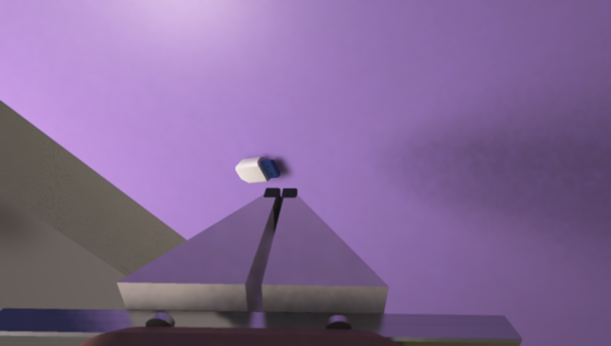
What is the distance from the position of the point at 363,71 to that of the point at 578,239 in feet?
0.488

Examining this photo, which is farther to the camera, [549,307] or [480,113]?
[549,307]

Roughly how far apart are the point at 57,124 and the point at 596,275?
43.7 centimetres

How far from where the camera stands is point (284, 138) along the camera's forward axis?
16.6 centimetres

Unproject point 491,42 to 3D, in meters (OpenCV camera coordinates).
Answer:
(0.073, -0.051, 0.101)

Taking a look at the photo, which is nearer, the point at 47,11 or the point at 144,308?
the point at 144,308

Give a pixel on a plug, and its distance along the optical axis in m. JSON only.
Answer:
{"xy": [257, 169], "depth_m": 0.177}

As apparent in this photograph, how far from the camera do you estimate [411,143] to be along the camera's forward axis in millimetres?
138

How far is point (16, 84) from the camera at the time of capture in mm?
231

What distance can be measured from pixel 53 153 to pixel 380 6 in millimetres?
2783

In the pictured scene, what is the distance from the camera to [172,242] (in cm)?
233.0

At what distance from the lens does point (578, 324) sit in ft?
0.587

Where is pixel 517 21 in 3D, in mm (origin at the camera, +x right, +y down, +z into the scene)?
(78, -56, 94)

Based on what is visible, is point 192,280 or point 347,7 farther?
point 347,7

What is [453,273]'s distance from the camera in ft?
0.624

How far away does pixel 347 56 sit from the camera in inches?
4.79

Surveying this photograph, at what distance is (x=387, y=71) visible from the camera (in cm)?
12.0

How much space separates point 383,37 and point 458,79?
0.124 feet
